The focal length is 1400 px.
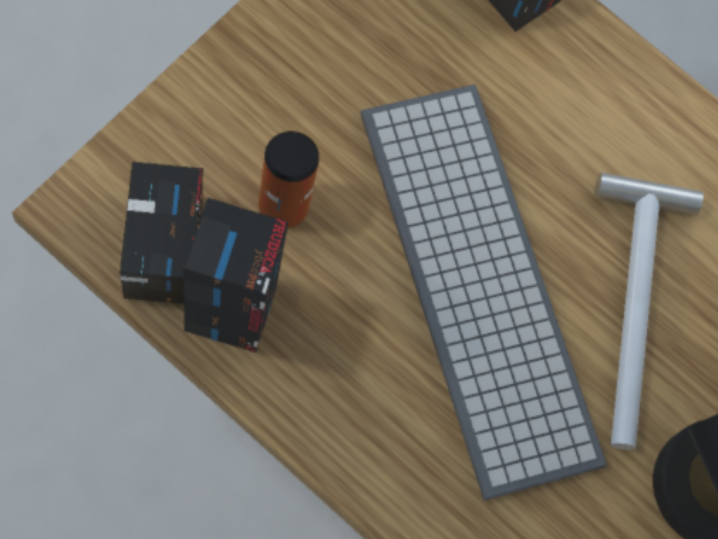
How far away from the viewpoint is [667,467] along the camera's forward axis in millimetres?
1390

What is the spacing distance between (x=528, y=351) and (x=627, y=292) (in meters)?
0.13

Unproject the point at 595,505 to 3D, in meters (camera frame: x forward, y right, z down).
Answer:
(1.404, 0.237, 0.237)

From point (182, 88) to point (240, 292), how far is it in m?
0.34

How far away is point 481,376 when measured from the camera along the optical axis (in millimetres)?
1417

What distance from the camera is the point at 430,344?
1440mm

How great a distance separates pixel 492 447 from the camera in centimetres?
139.5

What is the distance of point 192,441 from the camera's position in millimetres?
2193

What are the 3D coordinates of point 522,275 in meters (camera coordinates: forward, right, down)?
(1.458, 0.169, 0.006)

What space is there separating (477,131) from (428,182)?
0.266 ft

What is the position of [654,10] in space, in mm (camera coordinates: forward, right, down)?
(2546, 529, -463)

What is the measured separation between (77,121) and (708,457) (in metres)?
1.38

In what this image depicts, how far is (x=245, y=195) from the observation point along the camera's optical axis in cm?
147.0

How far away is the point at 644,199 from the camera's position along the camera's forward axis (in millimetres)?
1495

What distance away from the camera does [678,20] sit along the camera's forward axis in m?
2.54

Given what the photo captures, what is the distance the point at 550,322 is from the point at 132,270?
43.2 cm

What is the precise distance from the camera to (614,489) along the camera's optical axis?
141.2 centimetres
